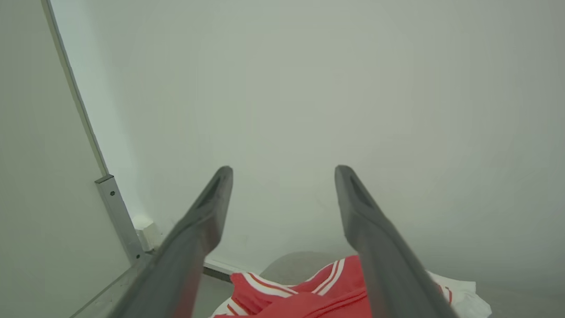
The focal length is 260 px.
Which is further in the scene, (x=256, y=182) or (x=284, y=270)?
(x=256, y=182)

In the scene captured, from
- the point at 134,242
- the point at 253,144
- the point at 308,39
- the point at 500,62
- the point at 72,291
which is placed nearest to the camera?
the point at 500,62

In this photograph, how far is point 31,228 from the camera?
1.756 ft

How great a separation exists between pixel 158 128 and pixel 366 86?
0.50 m

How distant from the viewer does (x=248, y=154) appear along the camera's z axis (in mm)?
555

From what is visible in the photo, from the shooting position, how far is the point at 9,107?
1.599 feet

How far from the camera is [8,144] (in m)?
0.49

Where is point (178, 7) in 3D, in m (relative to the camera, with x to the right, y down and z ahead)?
(-0.214, -0.311, 0.517)

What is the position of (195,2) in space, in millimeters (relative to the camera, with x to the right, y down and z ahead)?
(-173, -310, 500)

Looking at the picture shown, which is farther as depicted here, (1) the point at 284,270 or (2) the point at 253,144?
(2) the point at 253,144

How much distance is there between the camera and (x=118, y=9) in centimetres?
57.6

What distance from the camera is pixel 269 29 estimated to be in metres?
0.46

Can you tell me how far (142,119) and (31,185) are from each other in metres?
0.28

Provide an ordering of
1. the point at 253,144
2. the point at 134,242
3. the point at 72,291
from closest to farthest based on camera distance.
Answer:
the point at 253,144
the point at 72,291
the point at 134,242

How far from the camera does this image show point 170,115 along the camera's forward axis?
0.61m

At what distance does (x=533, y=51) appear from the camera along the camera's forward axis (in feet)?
1.09

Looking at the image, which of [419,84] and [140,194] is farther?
[140,194]

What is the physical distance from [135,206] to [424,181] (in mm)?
780

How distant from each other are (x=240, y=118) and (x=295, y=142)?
13.2cm

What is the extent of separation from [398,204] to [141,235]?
2.472ft

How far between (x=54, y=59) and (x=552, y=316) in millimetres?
1005

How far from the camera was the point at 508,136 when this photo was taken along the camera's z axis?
1.211 feet

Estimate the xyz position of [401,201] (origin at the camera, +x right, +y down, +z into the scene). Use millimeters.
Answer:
(217, 77, 457)
